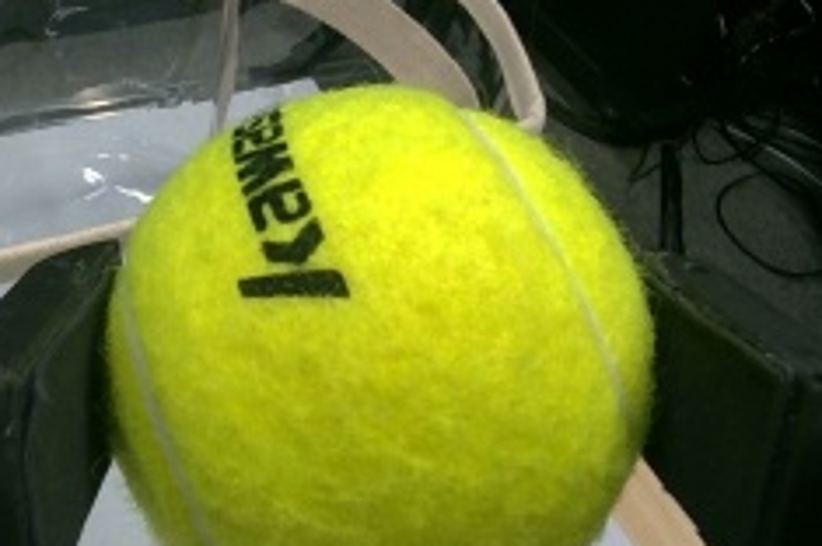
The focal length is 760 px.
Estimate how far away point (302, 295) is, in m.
0.071
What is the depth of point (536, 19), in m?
1.511
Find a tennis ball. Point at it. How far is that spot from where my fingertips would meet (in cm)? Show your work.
Where the fingertips would meet: pixel (363, 291), depth ≈ 11.2 cm
Tennis ball: pixel (383, 334), depth ≈ 6.9 cm
Ahead = object depth − fingertip depth = 6.9 − 11.2 = -4.3 cm
Right of the fingertips ≈ -0.2 cm
Down from the fingertips ≈ 0.1 cm
Straight-line distance = √(ahead² + right² + down²) = √((-4.3)² + (-0.2)² + 0.1²) = 4.3 cm
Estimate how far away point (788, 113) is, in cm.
176.7
